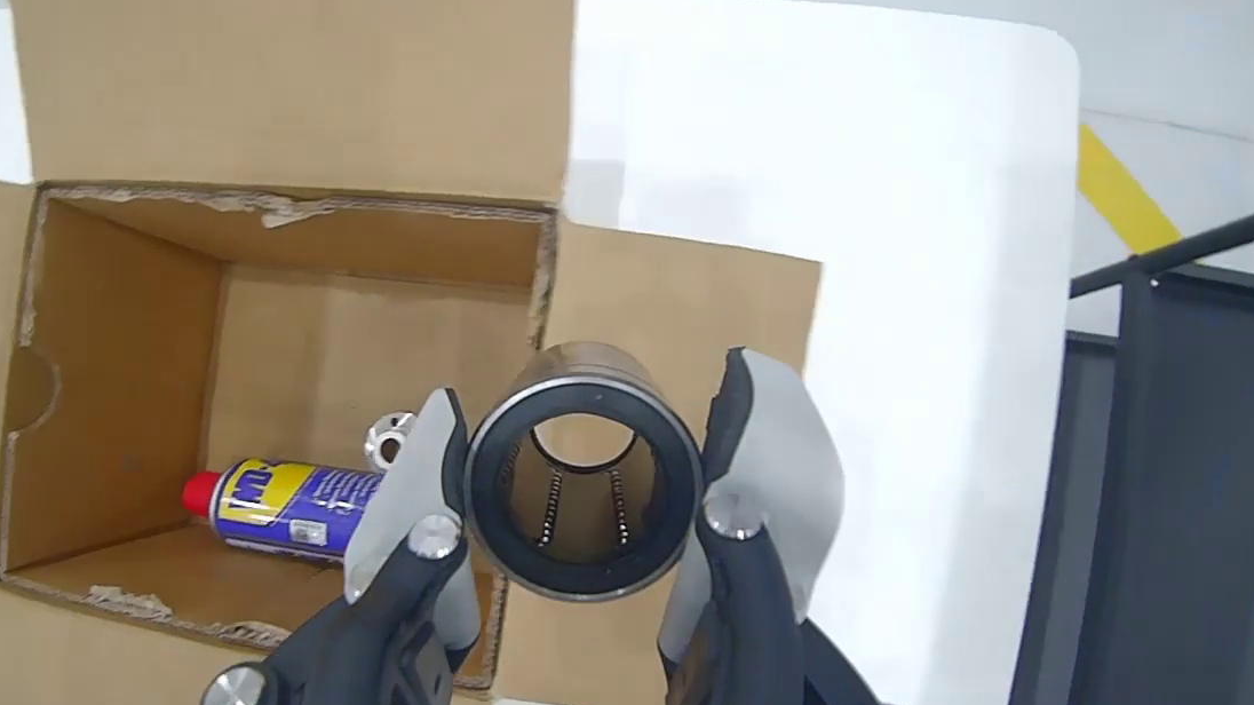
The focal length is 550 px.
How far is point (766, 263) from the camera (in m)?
0.247
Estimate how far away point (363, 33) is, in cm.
23.8
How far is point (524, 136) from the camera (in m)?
0.243
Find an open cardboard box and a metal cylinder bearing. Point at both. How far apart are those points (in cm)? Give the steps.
Open cardboard box: at (288, 52), depth ≈ 24.5 cm
Metal cylinder bearing: at (586, 484), depth ≈ 14.0 cm
Gap across the image ≈ 22.4 cm
Depth gap = 24.5 − 14.0 = 10.5 cm
Total distance = √(gap across the image² + depth gap²) = √(22.4² + 10.5²) = 24.7 cm
